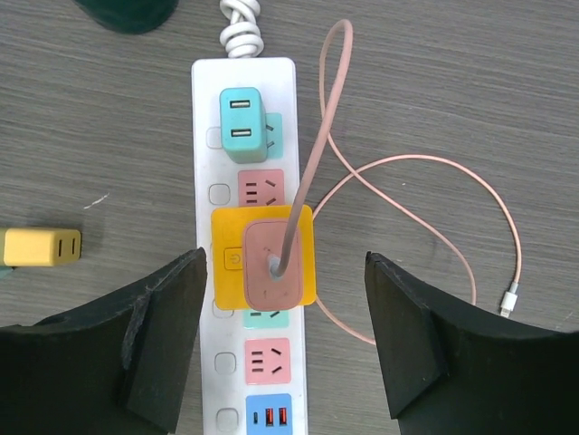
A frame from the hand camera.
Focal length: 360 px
If this photo were rotated 90 degrees clockwise, would the teal plug at (244, 142) end up below or above the yellow plug at (24, 246)?
Options: above | below
Answer: below
If the yellow plug at (24, 246) gets towed away from the middle of the image, which side goes last, right or left?
Options: right | left
Answer: right
Turn the image a quarter turn counterclockwise. Which of the yellow plug at (24, 246) or the teal plug at (244, 142) would then be further left?
Options: the yellow plug | the teal plug
Answer: the teal plug
With a dark bar growing down from the image's top, would the yellow plug at (24, 246) stay uncovered longer than the teal plug at (244, 142)?
Options: no | yes
Answer: yes
